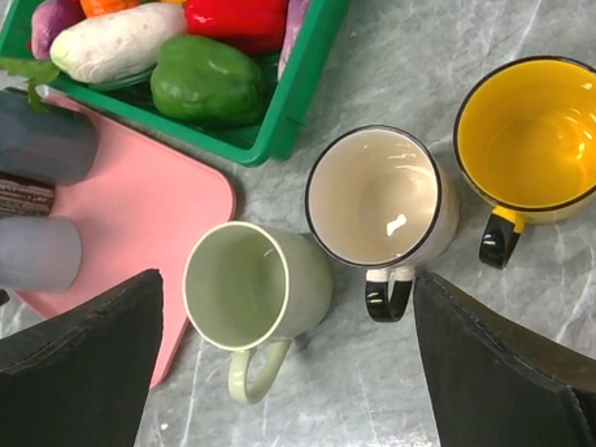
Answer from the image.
Tell me if the spot at <465, 224> is nearer to the camera than 60 cm. Write 1 for yes and 0 for no.

1

How far is the spot at <85, 103> away from the spot at <204, 326>? Reply in plain English.

Estimated: 32.8 cm.

What distance separates the spot at <204, 326> from the camera? Reply in plain English.

Close to 36.3 cm.

